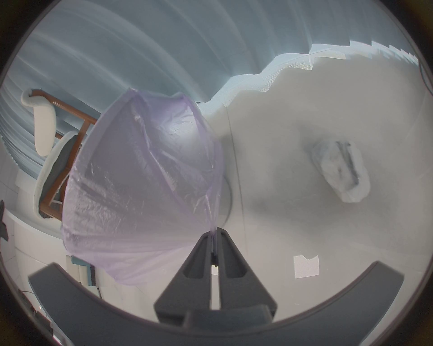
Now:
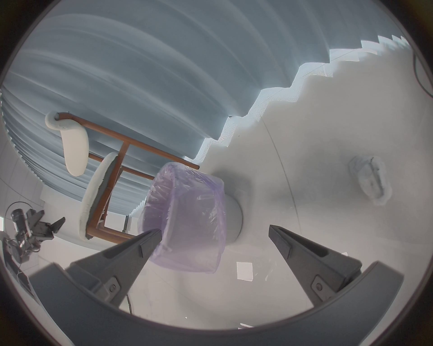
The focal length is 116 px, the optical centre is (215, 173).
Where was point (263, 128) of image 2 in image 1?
[224, 116]
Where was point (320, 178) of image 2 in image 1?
[277, 172]
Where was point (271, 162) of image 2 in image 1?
[224, 151]
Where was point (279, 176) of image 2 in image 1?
[230, 167]
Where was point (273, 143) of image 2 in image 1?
[231, 131]
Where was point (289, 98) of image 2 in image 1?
[258, 86]
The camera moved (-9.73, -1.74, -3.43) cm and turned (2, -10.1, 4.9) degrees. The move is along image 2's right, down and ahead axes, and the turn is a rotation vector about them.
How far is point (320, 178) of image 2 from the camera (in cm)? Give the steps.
Match in image 1: (277, 172)
Lens distortion: too large to triangulate
Estimated depth ≈ 21.7 cm
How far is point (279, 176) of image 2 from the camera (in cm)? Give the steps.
Match in image 1: (230, 167)
Lens distortion: too large to triangulate
Estimated depth ≈ 30.1 cm
